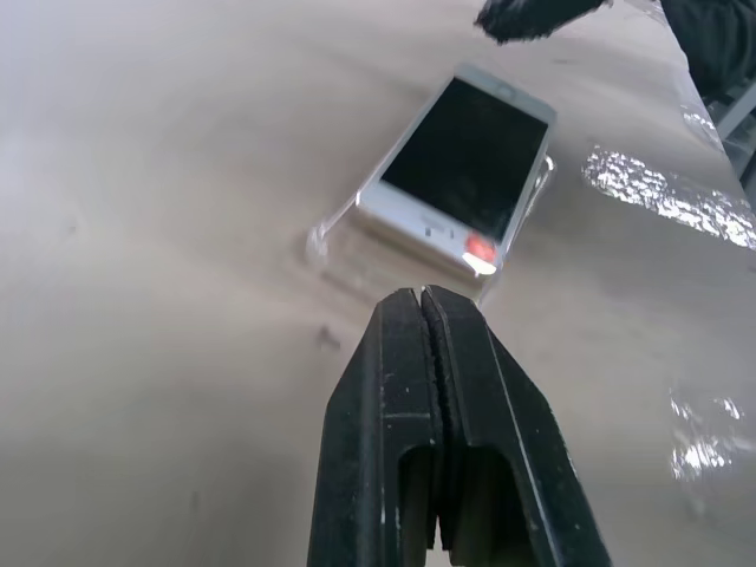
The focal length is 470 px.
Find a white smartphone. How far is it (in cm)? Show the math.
Location: (453, 186)
Endpoints: (405, 131), (528, 199)
Apparent size = sqrt((528 - 405)^2 + (199 - 131)^2) = 141 px
True size ≈ 5.6 cm
Depth = focal length * true size / apparent size = 470 * 5.6 / 141 = 18.7 cm
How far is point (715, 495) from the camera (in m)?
0.13
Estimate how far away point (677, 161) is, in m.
0.26
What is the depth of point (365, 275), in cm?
15.3
